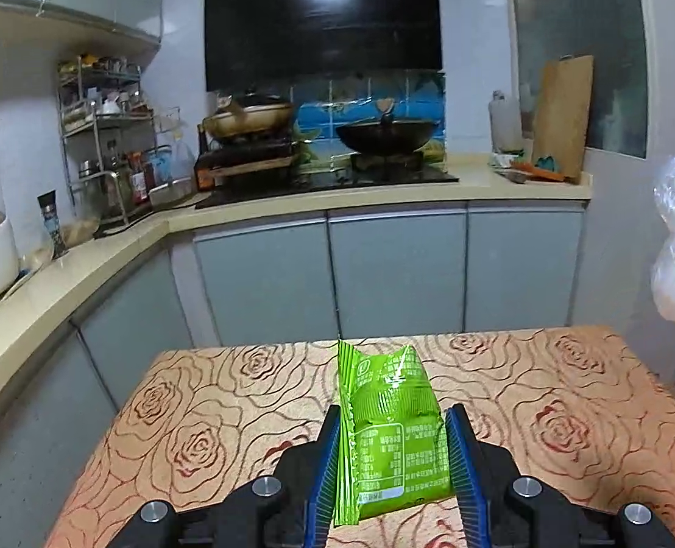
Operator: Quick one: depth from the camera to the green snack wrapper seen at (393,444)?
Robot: 9.3cm
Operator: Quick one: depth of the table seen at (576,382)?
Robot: 33.6cm
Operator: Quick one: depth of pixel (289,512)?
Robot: 6.8cm
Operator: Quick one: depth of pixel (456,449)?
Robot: 8.8cm
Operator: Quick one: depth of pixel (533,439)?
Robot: 27.9cm
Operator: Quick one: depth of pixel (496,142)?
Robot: 134.4cm
